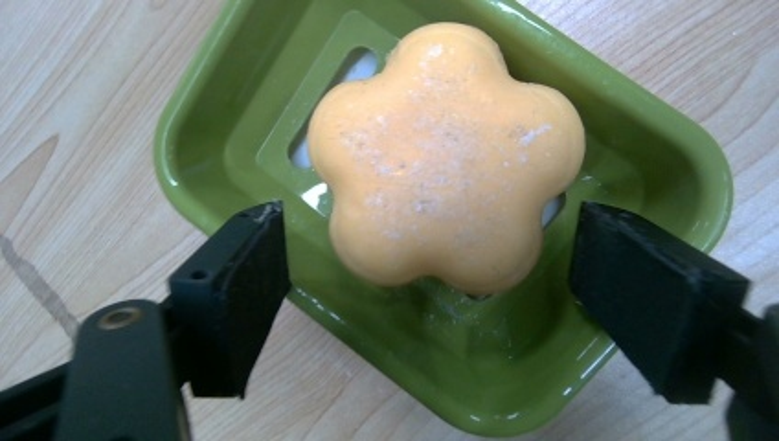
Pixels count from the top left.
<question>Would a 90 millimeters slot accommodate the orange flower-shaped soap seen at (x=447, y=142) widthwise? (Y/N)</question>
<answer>Y.</answer>
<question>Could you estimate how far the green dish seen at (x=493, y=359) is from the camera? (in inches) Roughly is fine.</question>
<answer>5 inches.</answer>
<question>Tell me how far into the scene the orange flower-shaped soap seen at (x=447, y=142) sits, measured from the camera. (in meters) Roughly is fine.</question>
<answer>0.08 meters.</answer>
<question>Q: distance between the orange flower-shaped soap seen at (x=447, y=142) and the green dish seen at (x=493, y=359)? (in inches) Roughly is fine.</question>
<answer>3 inches.</answer>
